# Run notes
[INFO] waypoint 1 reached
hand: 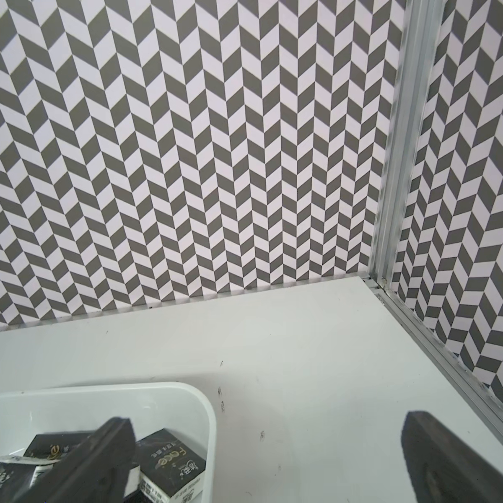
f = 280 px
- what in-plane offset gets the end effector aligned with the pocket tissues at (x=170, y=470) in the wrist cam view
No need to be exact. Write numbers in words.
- six centimetres to the left and sixteen centimetres down
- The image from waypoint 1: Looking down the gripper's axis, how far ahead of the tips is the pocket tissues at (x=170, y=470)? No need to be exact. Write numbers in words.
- seven centimetres
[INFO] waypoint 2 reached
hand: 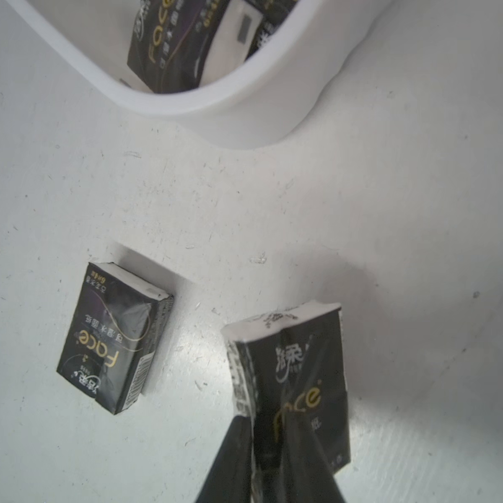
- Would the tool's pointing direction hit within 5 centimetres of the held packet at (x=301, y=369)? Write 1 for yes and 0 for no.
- 1
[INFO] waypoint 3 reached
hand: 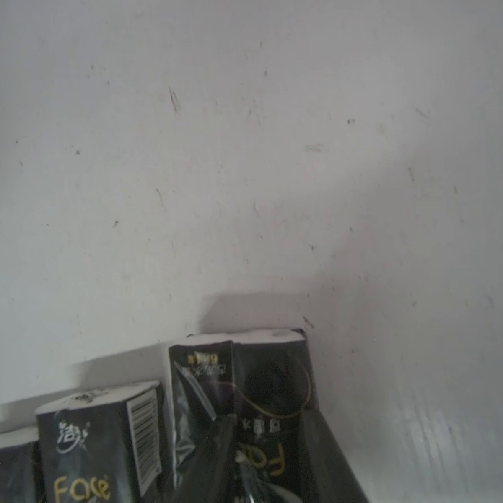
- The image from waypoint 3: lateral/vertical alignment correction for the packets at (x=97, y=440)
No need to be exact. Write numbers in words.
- five centimetres to the left and zero centimetres down
